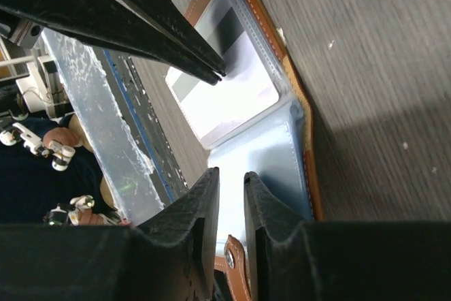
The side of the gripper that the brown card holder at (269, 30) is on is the right.
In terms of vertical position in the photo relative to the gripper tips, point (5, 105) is further up.
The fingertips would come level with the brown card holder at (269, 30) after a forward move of 3.7 cm.
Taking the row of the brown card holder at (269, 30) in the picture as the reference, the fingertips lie below it.
